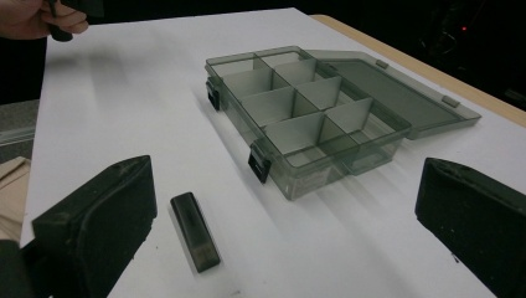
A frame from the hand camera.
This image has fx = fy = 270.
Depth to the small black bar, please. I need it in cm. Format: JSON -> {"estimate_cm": 19.2}
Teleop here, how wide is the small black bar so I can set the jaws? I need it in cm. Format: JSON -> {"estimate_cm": 1.6}
